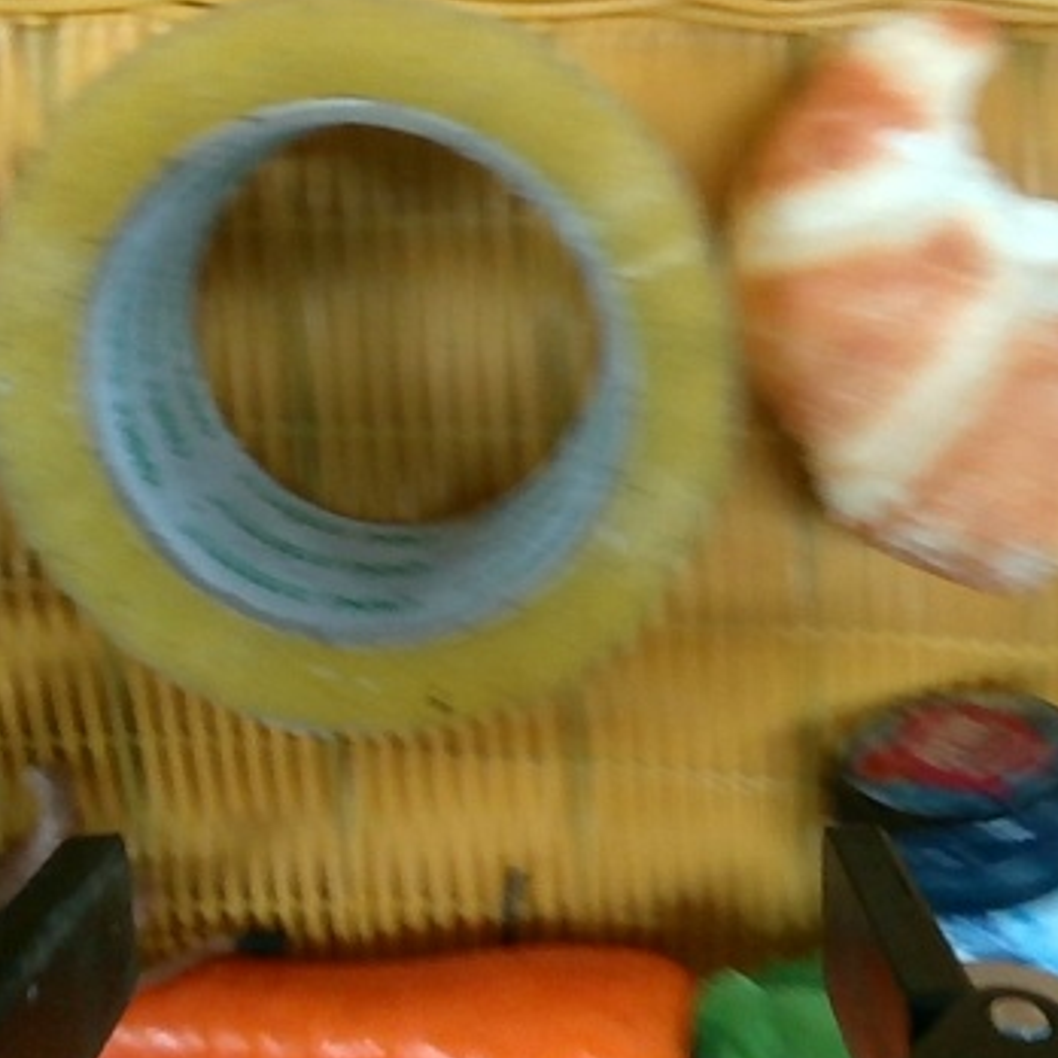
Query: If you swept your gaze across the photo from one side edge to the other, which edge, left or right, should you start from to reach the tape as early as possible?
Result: Left.
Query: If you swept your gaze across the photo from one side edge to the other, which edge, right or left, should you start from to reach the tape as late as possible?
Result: Right.
